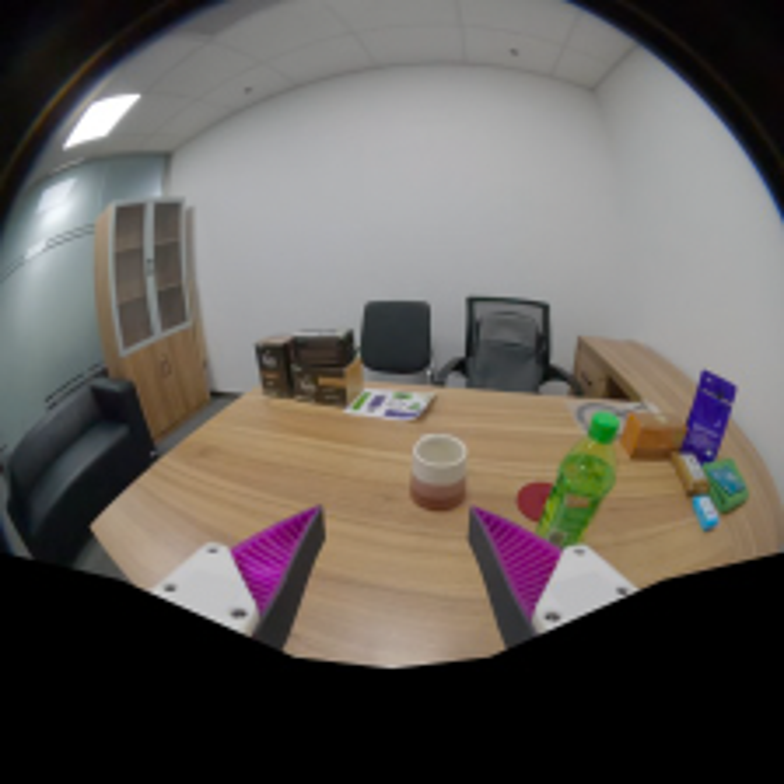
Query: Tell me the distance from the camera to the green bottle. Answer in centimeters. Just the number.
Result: 22.8
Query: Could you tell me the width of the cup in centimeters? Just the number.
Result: 6.5
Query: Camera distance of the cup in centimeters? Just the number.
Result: 38.1
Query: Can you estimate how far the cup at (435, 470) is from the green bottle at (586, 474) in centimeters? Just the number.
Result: 19.6
